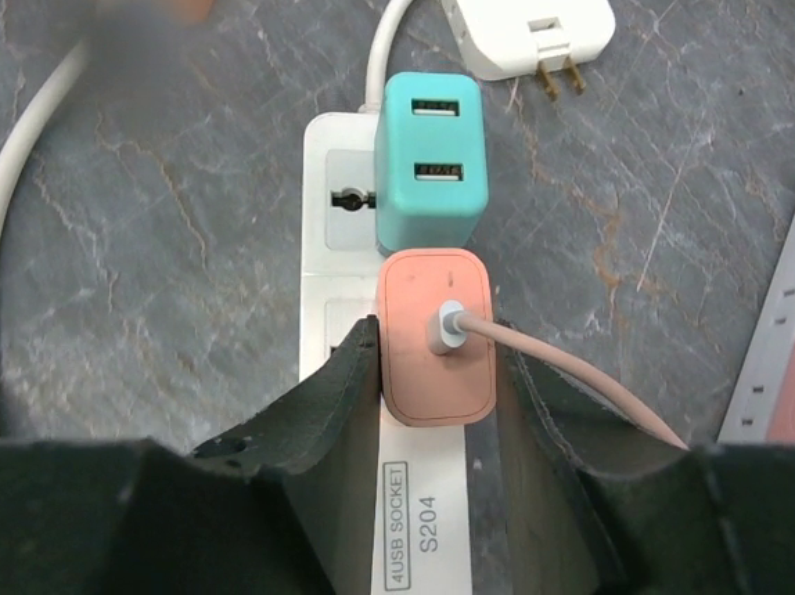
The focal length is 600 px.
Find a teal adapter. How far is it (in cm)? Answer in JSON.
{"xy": [431, 144], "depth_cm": 15.0}
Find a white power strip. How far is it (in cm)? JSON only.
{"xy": [423, 519], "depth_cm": 17.0}
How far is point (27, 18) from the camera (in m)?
0.217
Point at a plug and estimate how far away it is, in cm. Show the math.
Location: (525, 3)
Endpoints: (455, 32), (609, 7)
Size in the image = √((609 − 455)² + (32 − 7)²) = 156 px
True size ≈ 6.7 cm
Depth = focal length × true size / size in the image = 600 × 6.7 / 156 = 25.8 cm
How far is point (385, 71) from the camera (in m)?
0.233
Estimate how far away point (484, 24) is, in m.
0.236
